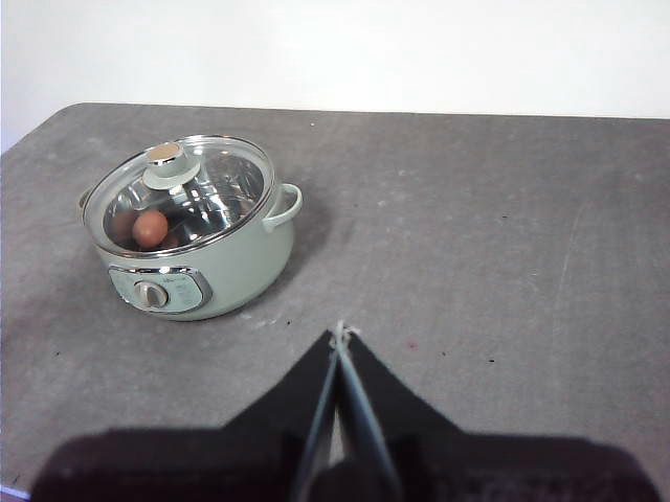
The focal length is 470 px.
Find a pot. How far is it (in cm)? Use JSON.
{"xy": [190, 225], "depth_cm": 67.4}
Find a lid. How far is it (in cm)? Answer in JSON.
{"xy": [184, 192], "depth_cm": 65.6}
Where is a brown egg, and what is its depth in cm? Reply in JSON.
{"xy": [150, 229], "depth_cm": 62.9}
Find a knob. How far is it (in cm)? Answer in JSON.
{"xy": [152, 295], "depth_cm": 54.0}
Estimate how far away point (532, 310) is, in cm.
56.3
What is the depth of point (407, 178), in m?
0.765
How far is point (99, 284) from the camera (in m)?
0.679
